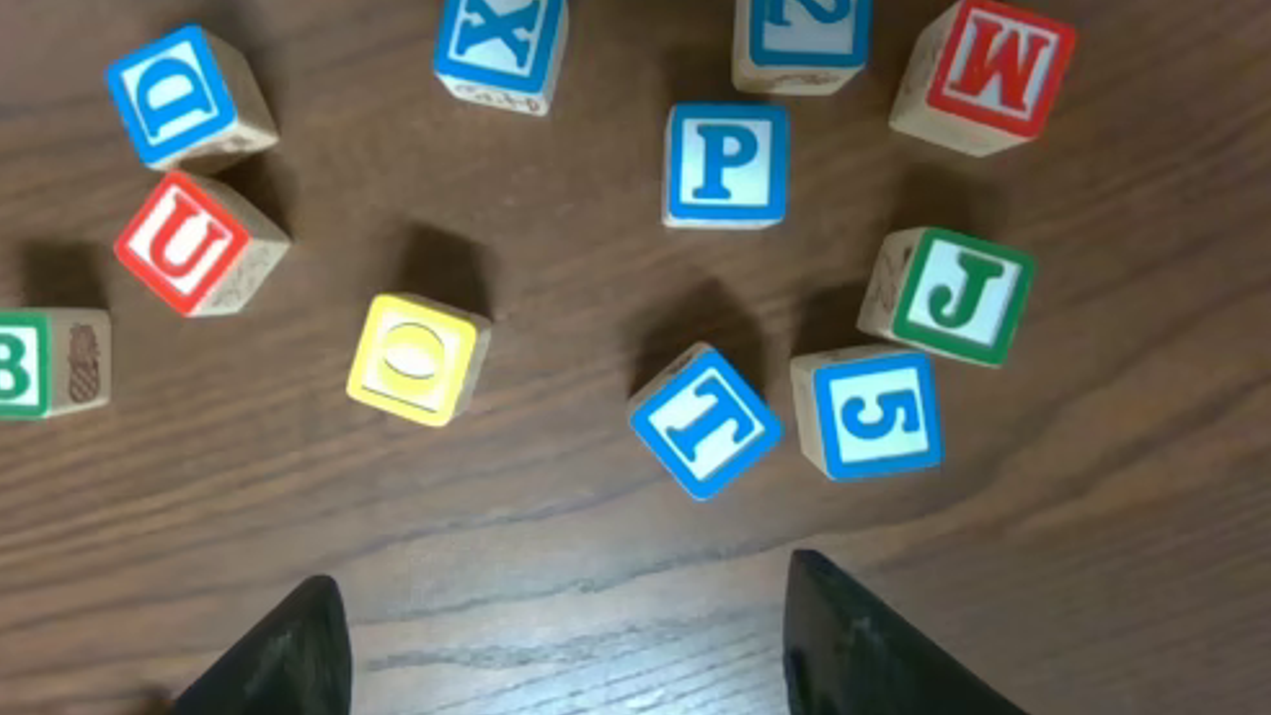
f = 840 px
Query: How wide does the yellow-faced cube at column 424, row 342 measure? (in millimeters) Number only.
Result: 33
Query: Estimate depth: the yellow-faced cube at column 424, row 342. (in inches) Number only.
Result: 8.9
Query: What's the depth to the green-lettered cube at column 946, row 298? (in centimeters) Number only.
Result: 21.5
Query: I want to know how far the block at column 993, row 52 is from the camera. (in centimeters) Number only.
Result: 21.0
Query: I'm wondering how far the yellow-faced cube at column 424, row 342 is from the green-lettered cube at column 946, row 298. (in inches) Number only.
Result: 5.4
